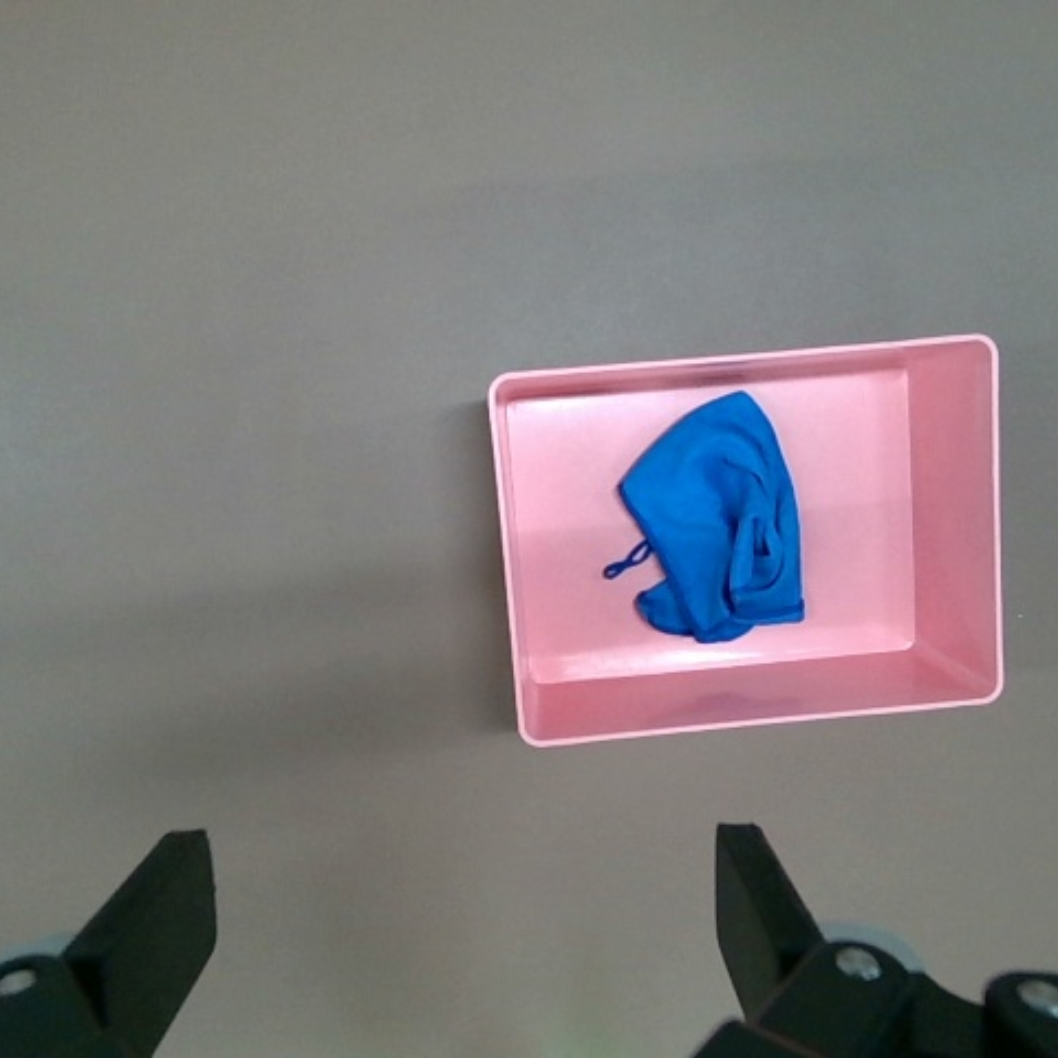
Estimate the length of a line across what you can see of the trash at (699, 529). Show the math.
Physical size ≈ 16.3 cm
Endpoints: (670, 426), (731, 638)
Apparent size = sqrt((731 - 670)^2 + (638 - 426)^2) = 221 px
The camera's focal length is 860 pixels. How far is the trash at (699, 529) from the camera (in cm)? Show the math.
Distance from the camera = focal length * physical size / apparent size = 860 * 16.3 / 221 = 63.4 cm
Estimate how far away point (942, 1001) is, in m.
0.105
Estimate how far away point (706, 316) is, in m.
0.624
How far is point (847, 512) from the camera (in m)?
0.646
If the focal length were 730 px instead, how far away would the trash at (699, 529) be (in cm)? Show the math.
Distance from the camera = focal length * physical size / apparent size = 730 * 16.3 / 221 = 53.8 cm
